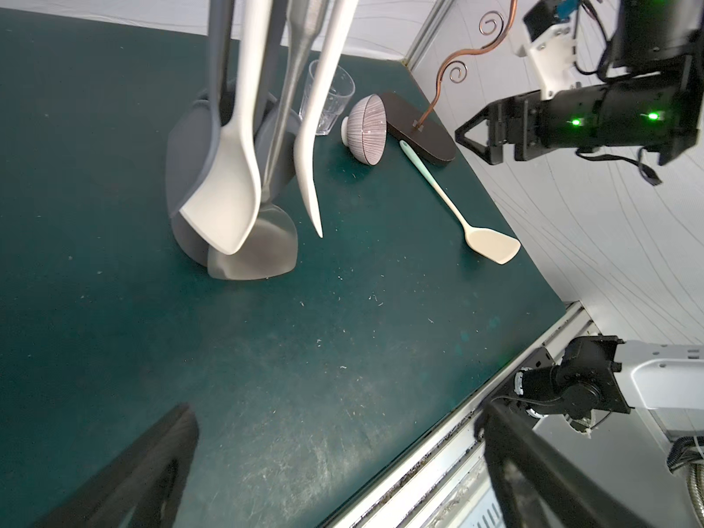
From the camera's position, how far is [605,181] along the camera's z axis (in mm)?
575

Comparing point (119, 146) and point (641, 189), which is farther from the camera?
point (641, 189)

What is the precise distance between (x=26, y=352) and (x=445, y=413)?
46.8 cm

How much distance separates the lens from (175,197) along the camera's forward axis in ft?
0.86

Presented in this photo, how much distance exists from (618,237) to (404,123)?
0.46 meters

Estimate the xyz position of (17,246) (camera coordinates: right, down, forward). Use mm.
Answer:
(-337, -17, 280)

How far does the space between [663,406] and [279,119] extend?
1.650ft

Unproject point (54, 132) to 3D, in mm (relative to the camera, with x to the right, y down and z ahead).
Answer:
(-361, -149, 337)

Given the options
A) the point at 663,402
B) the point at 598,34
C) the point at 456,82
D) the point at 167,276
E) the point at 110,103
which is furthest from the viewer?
the point at 456,82

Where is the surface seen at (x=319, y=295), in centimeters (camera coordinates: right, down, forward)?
(-4.6, 3.9, 40.7)

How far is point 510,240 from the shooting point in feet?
1.90

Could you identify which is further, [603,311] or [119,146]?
[603,311]

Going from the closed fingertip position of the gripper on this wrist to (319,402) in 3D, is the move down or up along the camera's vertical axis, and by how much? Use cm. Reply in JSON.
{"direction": "down", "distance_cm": 10.4}

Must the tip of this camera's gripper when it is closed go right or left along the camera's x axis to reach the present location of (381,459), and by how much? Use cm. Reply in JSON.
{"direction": "right", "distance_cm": 3.8}

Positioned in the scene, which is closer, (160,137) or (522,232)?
(160,137)

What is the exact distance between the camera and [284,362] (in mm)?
352

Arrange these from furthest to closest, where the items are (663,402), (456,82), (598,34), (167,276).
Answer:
(456,82) → (598,34) → (663,402) → (167,276)

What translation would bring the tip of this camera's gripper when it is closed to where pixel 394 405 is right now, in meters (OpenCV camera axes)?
(0.059, 0.123, 0.295)

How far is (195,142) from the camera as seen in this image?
249mm

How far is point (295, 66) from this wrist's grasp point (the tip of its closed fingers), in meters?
0.19

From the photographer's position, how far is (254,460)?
301mm

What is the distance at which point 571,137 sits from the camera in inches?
12.18

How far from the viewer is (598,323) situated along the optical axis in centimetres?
65.1

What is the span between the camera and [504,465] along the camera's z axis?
89mm

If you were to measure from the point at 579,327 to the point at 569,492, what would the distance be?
2.308 ft

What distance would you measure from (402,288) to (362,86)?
0.46 m

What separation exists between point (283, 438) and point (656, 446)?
707 millimetres
